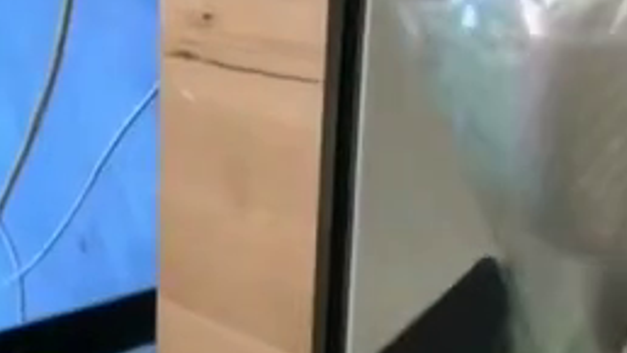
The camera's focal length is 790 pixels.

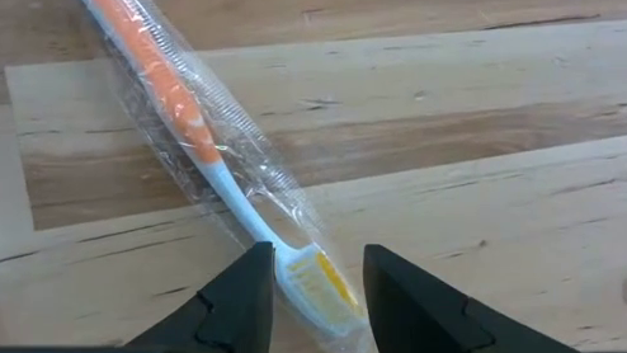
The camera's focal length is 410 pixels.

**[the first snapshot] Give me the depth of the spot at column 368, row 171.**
16.6 cm.

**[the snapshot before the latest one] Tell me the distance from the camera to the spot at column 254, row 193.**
31.0 cm.

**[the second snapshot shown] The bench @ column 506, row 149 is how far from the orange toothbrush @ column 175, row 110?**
11.5 cm.

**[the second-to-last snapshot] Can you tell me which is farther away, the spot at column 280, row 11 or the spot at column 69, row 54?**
The spot at column 69, row 54.

